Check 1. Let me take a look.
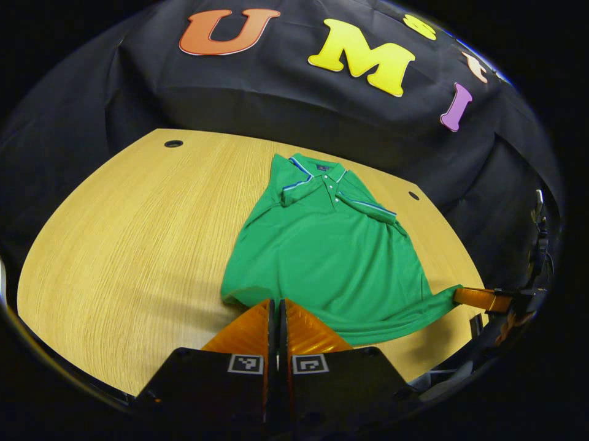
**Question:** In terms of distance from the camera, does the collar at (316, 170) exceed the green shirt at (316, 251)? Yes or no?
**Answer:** Yes

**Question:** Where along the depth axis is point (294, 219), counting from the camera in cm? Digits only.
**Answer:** 30.0

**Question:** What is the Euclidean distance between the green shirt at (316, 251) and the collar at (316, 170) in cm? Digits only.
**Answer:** 24.4

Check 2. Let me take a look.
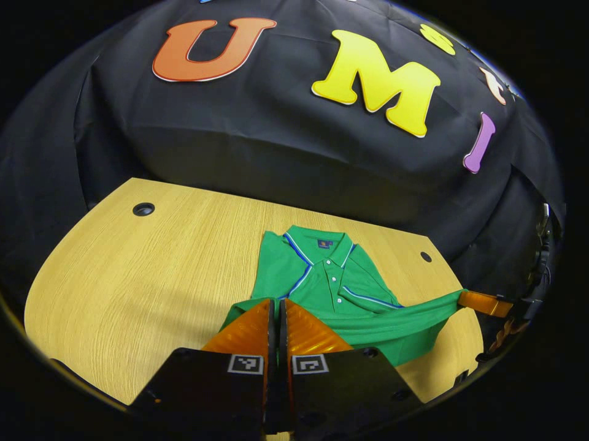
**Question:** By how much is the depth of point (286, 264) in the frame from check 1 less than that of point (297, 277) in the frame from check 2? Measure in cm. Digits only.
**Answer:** 9.0

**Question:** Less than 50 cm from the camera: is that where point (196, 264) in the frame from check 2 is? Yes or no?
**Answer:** Yes

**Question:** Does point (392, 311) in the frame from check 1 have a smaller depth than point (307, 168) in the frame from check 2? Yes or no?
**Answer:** Yes

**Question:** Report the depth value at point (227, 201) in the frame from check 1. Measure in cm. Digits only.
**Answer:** 29.2

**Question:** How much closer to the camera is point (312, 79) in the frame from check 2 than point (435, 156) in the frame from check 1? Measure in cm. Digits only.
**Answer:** 22.9

